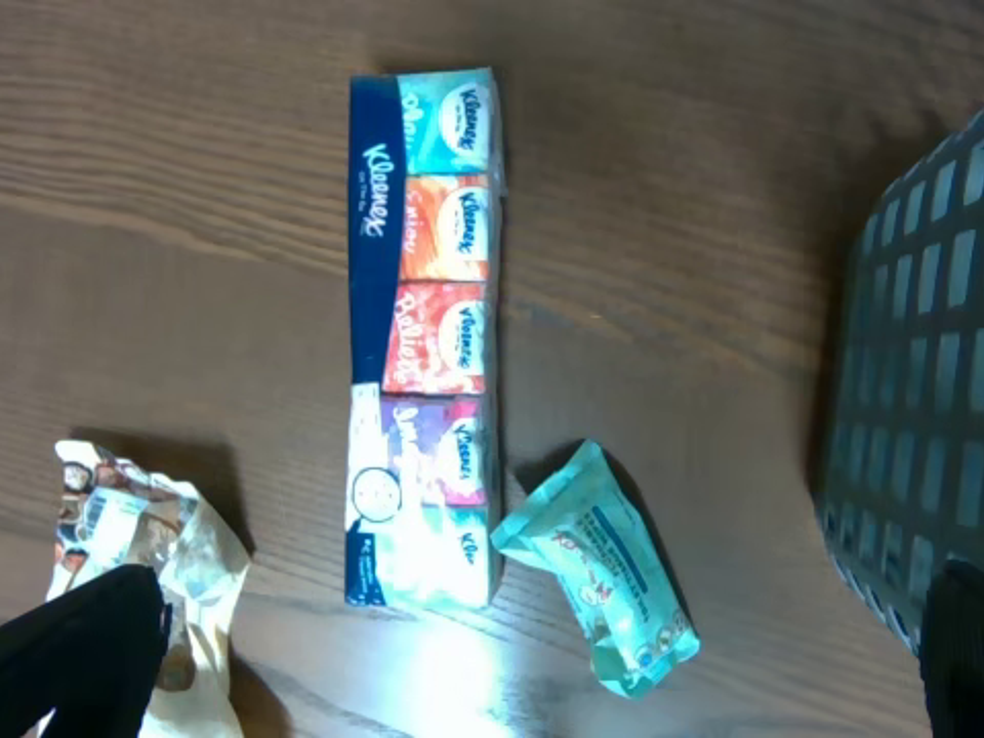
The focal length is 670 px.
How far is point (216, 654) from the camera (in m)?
0.38
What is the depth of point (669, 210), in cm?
37.8
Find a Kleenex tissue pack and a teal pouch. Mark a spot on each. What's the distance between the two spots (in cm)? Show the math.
Kleenex tissue pack: at (423, 142), depth ≈ 32.8 cm
Teal pouch: at (572, 534), depth ≈ 32.8 cm
Difference across the image ≈ 20.7 cm
Depth difference = 32.8 − 32.8 = 0.0 cm
Distance = √(difference across the image² + depth difference²) = √(20.7² + 0.0²) = 20.7 cm
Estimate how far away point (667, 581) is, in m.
0.35
